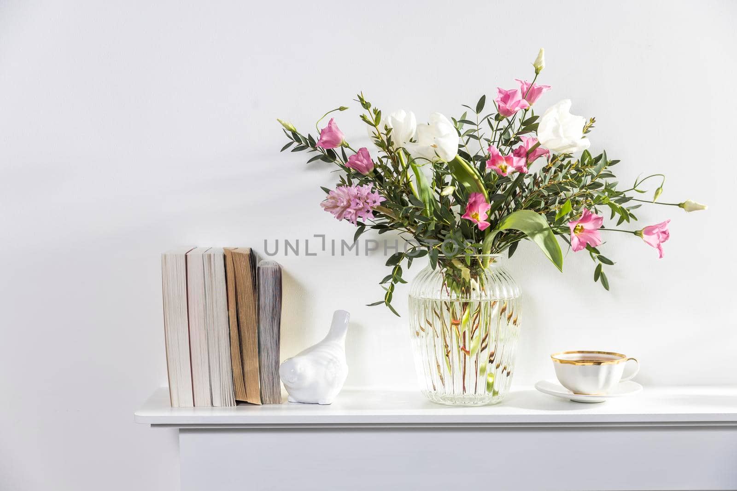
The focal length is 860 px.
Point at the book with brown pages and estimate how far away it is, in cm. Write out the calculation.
Pixel: (176, 327)
Opposite edges: (173, 250), (180, 406)
Size in pixels = sqrt((180 - 173)^2 + (406 - 250)^2) = 156 px
True size: about 20.8 cm
Depth = focal length * true size / size in pixels = 860 * 20.8 / 156 = 114.7 cm
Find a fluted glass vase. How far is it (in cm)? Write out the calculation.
Pixel: (464, 330)
Opposite edges: (464, 256), (464, 405)
Size in pixels = 405 - 256 = 149 px
True size: about 20.2 cm
Depth = focal length * true size / size in pixels = 860 * 20.2 / 149 = 116.6 cm
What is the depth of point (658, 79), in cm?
128.5
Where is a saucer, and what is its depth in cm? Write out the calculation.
Pixel: (587, 397)
Opposite edges: (535, 388), (640, 391)
Size in pixels = sqrt((640 - 535)^2 + (391 - 388)^2) = 105 px
True size: about 14.5 cm
Depth = focal length * true size / size in pixels = 860 * 14.5 / 105 = 118.8 cm
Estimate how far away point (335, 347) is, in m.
1.199
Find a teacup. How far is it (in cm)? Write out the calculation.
Pixel: (591, 370)
Opposite edges: (555, 370), (638, 370)
Size in pixels = 638 - 555 = 83 px
True size: about 11.2 cm
Depth = focal length * true size / size in pixels = 860 * 11.2 / 83 = 116.0 cm
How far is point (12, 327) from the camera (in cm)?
125.6
